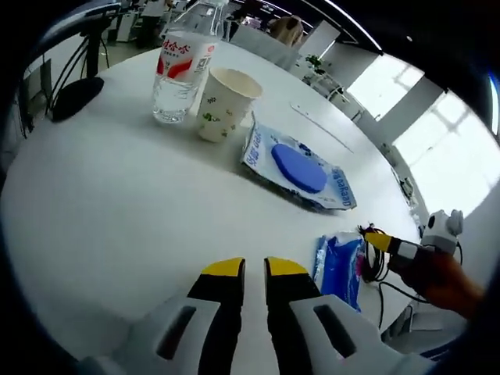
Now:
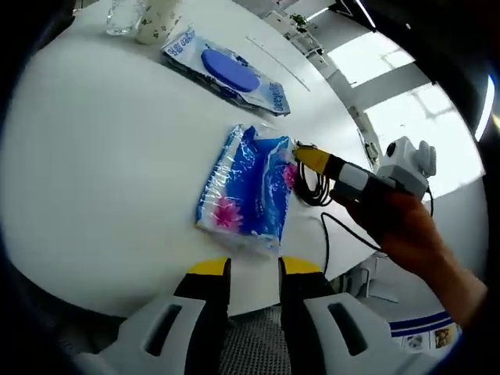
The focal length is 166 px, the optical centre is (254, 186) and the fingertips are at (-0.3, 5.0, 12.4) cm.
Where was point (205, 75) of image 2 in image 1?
[290, 189]
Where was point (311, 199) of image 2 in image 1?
[373, 277]
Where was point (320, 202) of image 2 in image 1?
[380, 276]
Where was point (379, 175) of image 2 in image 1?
[424, 245]
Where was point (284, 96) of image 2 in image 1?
[349, 187]
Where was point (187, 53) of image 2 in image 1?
[261, 156]
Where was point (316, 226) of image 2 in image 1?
[375, 293]
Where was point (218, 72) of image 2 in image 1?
[294, 176]
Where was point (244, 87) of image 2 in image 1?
[317, 188]
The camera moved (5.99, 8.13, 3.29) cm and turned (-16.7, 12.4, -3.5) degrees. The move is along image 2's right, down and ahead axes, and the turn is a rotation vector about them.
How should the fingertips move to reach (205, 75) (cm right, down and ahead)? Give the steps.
In image 1: (290, 189)
Lens distortion: too large to triangulate
Depth by eye ≈ 16.1 cm
Right of the camera ≈ -5.9 cm
Down from the camera ≈ -13.4 cm
From the fingertips = (right, down, depth) - fingertips = (-5.9, -13.4, 16.1) - (-0.3, 5.0, 12.4) = (-5.6, -18.4, 3.7) cm
Is that point where the fingertips would close? no
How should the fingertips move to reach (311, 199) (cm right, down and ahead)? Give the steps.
In image 1: (373, 277)
Lens distortion: too large to triangulate
Depth by eye ≈ 24.7 cm
Right of the camera ≈ 8.8 cm
Down from the camera ≈ 2.1 cm
From the fingertips = (right, down, depth) - fingertips = (8.8, 2.1, 24.7) - (-0.3, 5.0, 12.4) = (9.1, -2.9, 12.3) cm
Is that point where the fingertips would close? no
